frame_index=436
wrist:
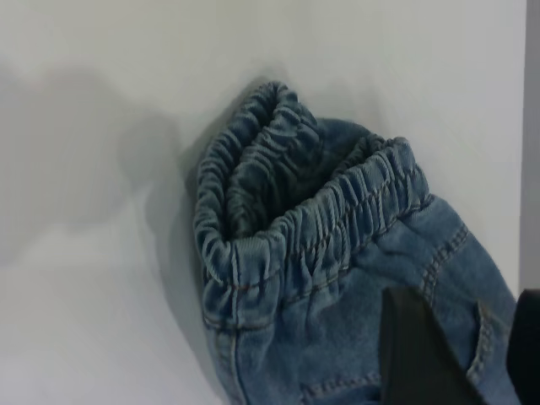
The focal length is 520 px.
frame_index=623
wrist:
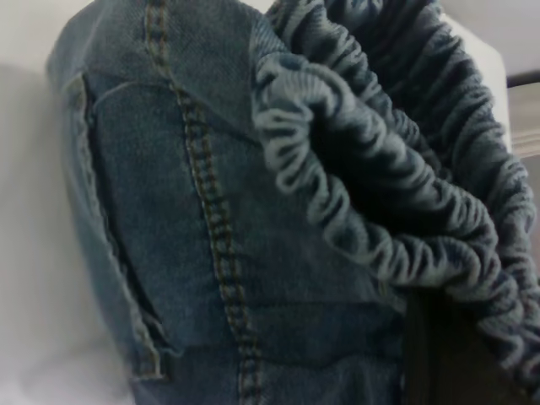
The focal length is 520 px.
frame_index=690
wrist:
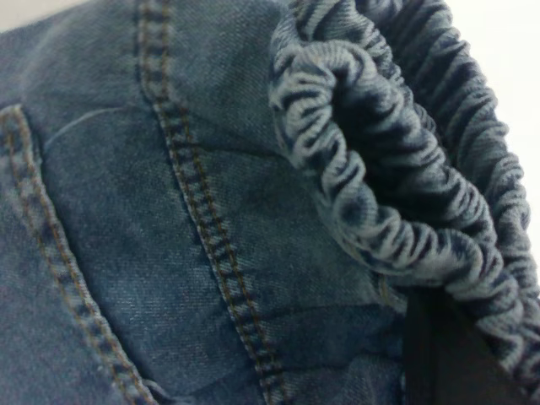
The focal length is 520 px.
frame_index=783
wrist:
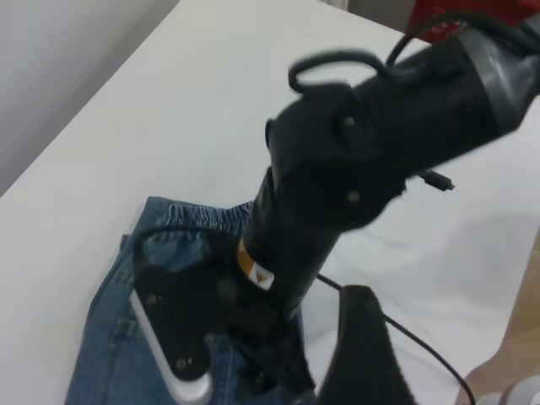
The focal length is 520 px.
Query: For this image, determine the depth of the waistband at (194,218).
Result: 650 mm or so.
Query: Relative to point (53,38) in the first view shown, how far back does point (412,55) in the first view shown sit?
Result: 147 mm more distance.
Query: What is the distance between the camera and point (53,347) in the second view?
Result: It's roughly 305 mm from the lens.
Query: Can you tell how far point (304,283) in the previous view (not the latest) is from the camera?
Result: Around 150 mm.
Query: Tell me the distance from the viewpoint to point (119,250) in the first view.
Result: Close to 218 mm.
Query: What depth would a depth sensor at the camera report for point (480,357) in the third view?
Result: Somewhere near 95 mm.
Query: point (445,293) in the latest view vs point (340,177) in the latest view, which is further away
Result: That would be point (445,293) in the latest view.
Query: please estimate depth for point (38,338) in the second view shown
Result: Roughly 300 mm from the viewpoint.
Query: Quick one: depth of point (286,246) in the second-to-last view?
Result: Its depth is about 151 mm.
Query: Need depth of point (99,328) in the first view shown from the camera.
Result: Its depth is about 222 mm.
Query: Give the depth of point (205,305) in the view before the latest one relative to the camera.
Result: Looks like 151 mm.
